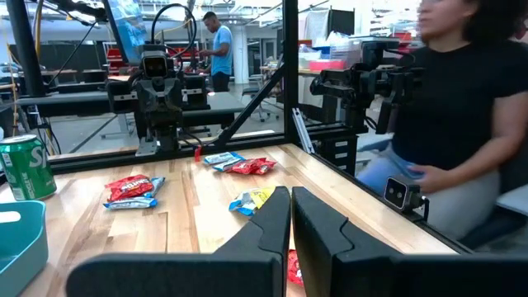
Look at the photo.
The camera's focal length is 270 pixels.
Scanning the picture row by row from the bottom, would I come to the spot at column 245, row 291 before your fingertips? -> Yes
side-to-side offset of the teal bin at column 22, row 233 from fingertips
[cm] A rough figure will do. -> Left 34 cm
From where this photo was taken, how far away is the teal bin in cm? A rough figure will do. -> 36 cm
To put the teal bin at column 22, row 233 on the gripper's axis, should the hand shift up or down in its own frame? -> Down
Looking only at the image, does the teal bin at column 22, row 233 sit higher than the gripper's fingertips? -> No
